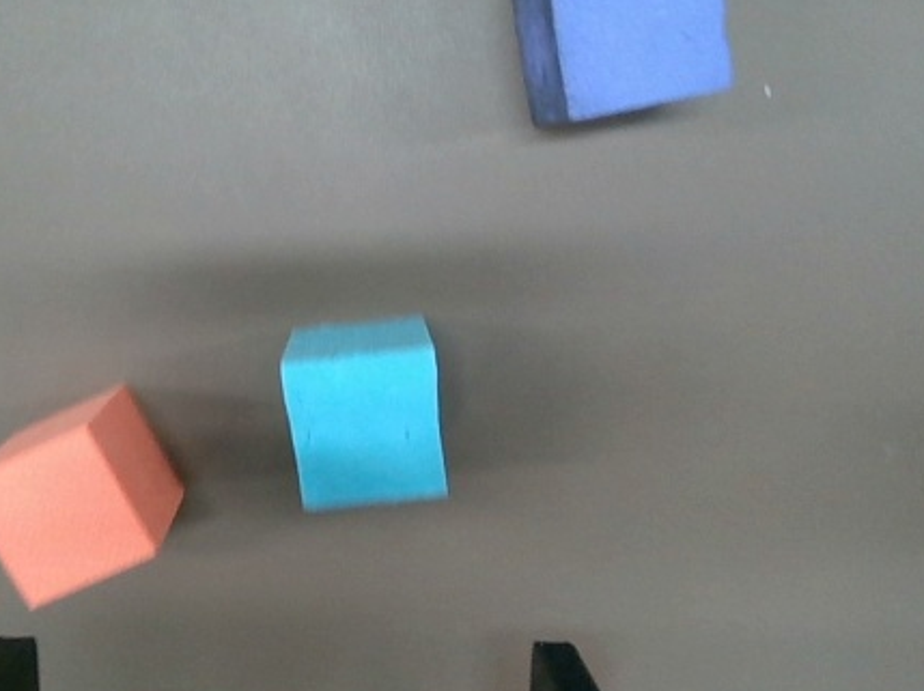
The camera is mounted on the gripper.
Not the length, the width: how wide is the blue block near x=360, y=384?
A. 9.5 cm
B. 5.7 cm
B.
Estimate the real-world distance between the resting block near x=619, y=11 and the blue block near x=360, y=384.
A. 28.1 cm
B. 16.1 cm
B.
